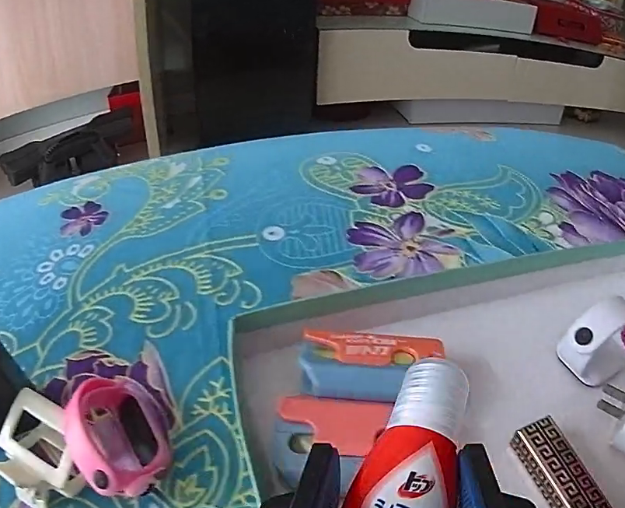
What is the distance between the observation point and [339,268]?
0.308 metres

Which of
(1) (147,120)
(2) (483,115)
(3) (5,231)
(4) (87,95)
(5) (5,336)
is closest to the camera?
(5) (5,336)

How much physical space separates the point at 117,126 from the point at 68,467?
1234 millimetres

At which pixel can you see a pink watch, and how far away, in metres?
[116, 442], 0.216 metres

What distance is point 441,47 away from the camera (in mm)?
1330

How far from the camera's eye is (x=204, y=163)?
0.404 m

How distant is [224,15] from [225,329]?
1.076 m

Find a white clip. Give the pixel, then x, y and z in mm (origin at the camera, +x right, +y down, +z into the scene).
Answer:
[29, 453], at (-139, 85, 183)

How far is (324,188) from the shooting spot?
37.5 centimetres

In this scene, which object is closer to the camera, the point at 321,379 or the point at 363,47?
the point at 321,379

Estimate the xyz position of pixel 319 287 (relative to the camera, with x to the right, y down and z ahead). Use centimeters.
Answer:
(0.4, 2.1, 29.4)

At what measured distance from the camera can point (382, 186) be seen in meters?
0.378

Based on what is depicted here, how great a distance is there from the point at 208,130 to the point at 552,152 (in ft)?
3.373

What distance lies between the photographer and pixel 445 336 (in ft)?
0.847

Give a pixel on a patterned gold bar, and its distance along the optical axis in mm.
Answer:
(572, 500), 160 mm

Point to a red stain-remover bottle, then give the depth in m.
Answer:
(397,504), 0.096 m

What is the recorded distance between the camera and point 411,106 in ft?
4.895

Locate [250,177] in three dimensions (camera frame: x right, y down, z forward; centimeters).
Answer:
(-5.1, -6.3, 38.6)

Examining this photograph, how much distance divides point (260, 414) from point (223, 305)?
0.272ft

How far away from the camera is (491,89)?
1.423 meters

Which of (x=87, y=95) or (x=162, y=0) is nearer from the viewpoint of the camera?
(x=162, y=0)
